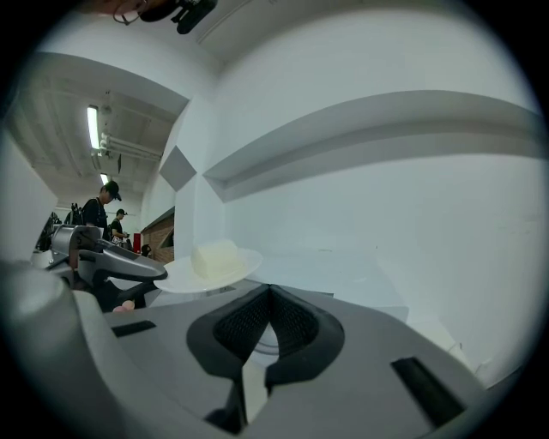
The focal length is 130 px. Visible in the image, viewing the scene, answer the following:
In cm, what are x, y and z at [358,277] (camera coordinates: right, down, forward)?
(28.8, 19.8, 37.3)

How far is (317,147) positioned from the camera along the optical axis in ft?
1.625

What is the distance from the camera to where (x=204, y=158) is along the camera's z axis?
700 mm

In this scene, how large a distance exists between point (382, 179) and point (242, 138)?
1.906ft

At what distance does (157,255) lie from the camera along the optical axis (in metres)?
1.886

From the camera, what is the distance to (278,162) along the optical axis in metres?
0.598

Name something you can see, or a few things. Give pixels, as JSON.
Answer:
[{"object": "plate", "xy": [176, 277]}]

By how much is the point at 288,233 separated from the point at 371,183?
36.8cm

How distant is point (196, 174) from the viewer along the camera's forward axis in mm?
688

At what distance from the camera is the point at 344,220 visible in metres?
0.423

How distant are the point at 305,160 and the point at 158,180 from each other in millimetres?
2674

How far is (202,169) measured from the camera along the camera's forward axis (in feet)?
2.284

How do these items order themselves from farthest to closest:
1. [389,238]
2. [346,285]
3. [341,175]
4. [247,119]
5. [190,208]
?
1. [190,208]
2. [247,119]
3. [341,175]
4. [346,285]
5. [389,238]

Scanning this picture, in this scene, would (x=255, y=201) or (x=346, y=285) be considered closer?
(x=346, y=285)

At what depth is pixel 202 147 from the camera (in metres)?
0.703

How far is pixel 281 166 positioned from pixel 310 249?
394 mm

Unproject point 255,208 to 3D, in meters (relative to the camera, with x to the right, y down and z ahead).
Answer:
(-0.096, -0.053, 0.649)

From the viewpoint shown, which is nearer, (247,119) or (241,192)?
(247,119)
